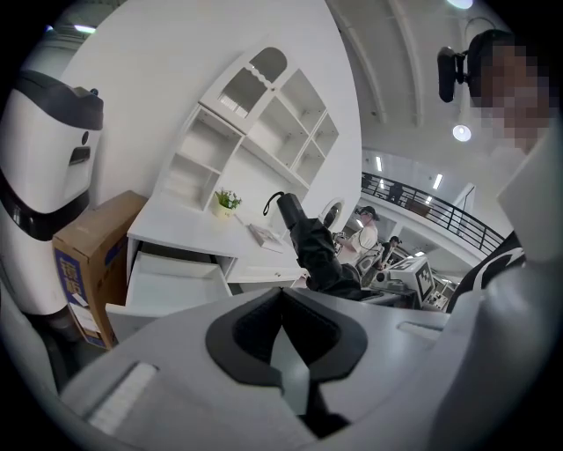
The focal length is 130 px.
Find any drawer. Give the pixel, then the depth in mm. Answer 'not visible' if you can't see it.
column 171, row 286, 395 millimetres
